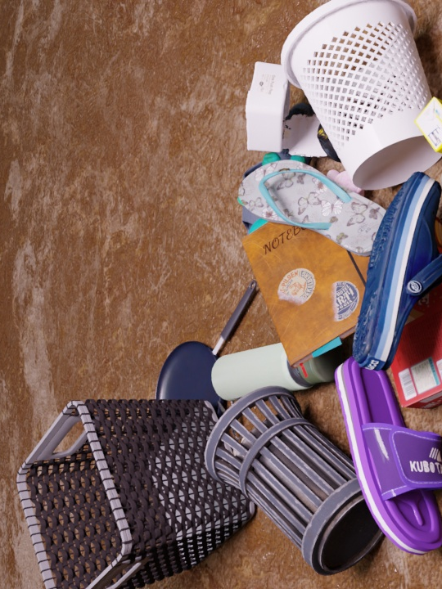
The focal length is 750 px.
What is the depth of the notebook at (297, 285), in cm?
102.5
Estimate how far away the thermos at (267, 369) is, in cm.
114.5
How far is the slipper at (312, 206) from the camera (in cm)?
104.0
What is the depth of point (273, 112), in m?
1.08
